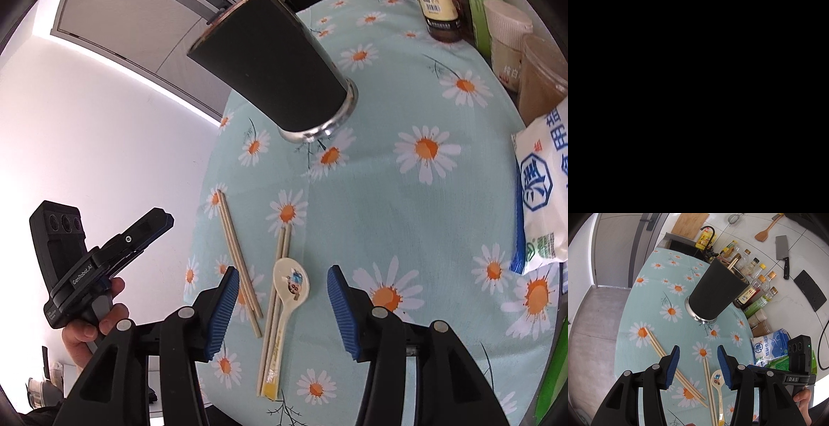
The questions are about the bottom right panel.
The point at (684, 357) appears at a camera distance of 0.21 meters.
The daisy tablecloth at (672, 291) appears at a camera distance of 0.30 meters.
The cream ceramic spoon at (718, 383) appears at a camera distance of 0.21 meters.
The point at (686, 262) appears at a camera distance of 0.48 meters.
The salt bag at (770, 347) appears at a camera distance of 0.31 meters.
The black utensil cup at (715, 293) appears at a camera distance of 0.22 meters.
